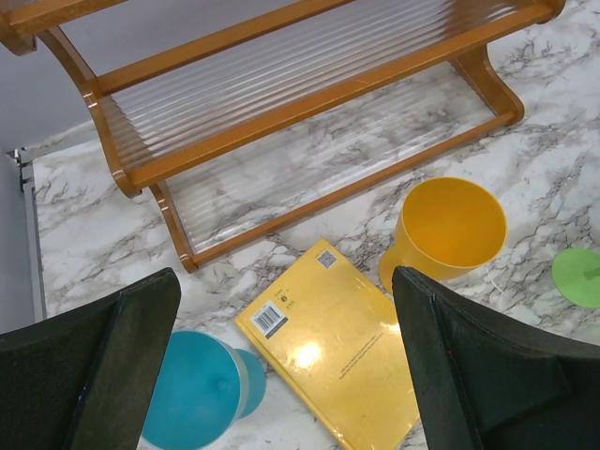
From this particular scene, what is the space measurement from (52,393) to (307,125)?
1.657 ft

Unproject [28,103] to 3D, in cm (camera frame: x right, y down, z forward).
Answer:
(-38.1, -17.5, 50.3)

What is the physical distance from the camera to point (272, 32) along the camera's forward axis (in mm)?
407

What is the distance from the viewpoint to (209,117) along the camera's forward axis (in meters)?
0.505

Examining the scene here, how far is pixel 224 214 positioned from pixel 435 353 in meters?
0.417

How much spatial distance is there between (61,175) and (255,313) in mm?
356

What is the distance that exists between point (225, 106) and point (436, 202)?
1.079 ft

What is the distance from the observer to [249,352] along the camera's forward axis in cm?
42.5

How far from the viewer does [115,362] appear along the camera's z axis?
0.098 meters

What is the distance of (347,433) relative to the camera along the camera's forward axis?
379mm

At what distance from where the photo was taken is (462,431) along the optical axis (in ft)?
0.288

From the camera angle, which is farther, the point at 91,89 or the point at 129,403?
the point at 91,89

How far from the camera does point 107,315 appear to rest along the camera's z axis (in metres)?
0.095

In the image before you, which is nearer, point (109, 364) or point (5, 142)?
point (109, 364)

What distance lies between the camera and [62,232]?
493 mm

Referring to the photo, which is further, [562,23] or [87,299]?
[562,23]

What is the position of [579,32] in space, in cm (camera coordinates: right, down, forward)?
(44.3, -31.7, 58.4)

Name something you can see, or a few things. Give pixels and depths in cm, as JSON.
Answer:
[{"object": "yellow book", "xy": [341, 347], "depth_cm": 41.0}, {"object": "teal cup", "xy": [192, 403], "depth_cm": 33.0}]
